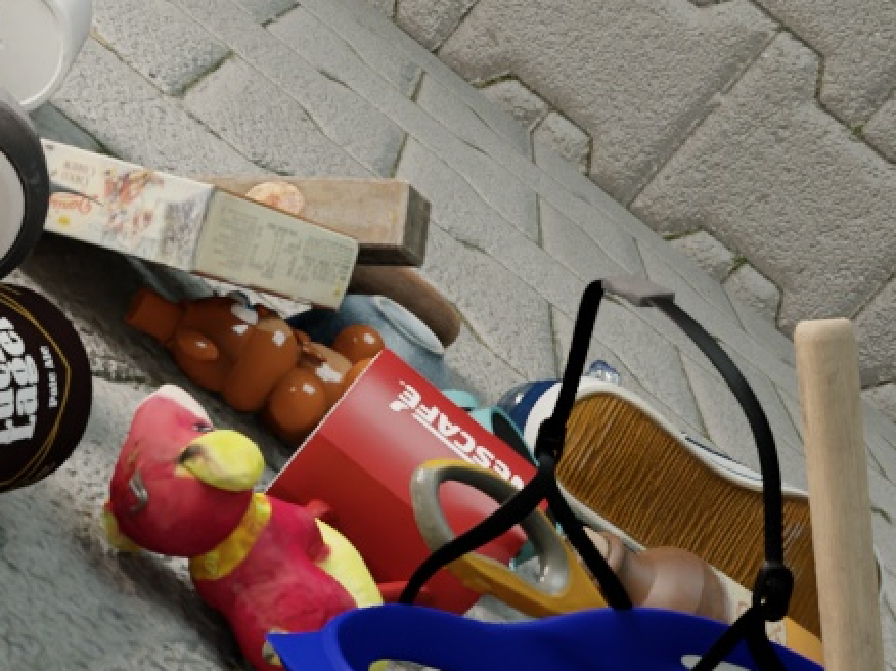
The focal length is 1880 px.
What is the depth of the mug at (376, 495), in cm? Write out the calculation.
Opposite edges: (297, 448), (478, 597)
Actual size ≈ 10.0 cm
Size in pixels = √((478 - 297)² + (597 - 448)²) = 234 px
Depth = focal length × actual size / size in pixels = 1880 × 10.0 / 234 = 80.3 cm
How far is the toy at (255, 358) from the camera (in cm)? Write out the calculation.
Opposite edges: (140, 289), (327, 414)
Actual size ≈ 10.6 cm
Size in pixels = √((327 - 140)² + (414 - 289)²) = 225 px
Depth = focal length × actual size / size in pixels = 1880 × 10.6 / 225 = 88.6 cm
